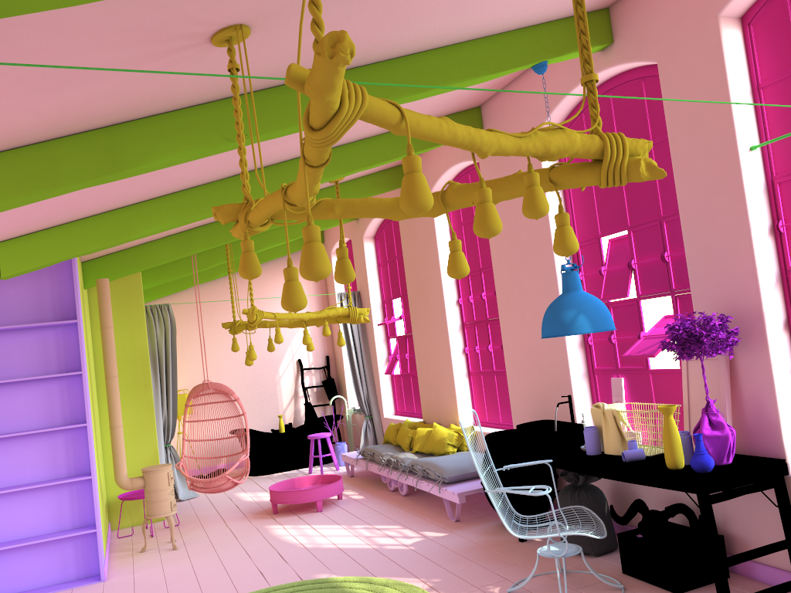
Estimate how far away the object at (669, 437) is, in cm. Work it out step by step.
Edges: (666, 404), (676, 469)
True size ≈ 40.9 cm
Size in pixels = √((676 − 666)² + (469 − 404)²) = 66 px
Focal length ≈ 690 px
Depth = focal length × true size ÷ size in pixels = 690 × 40.9 ÷ 66 = 427.6 cm
